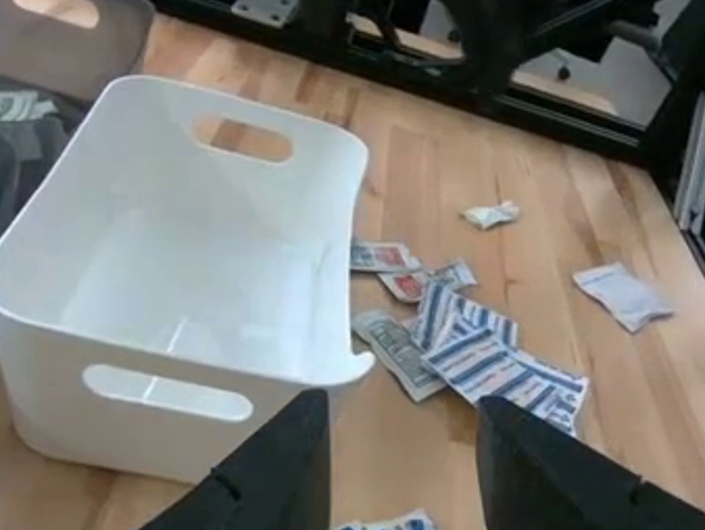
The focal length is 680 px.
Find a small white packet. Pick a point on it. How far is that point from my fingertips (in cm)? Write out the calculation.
Where the fingertips would meet: at (412, 422), depth ≈ 11.0 cm
Small white packet: at (610, 284), depth ≈ 49.0 cm
Ahead = object depth - fingertip depth = 49.0 - 11.0 = 38.0 cm
Right of the fingertips ≈ 17.9 cm
Down from the fingertips ≈ -3.4 cm
Distance = √(ahead² + right² + down²) = √(38.0² + 17.9² + (-3.4)²) = 42.1 cm
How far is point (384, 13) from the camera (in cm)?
66.5
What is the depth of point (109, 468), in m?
0.270
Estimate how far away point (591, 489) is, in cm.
7.3
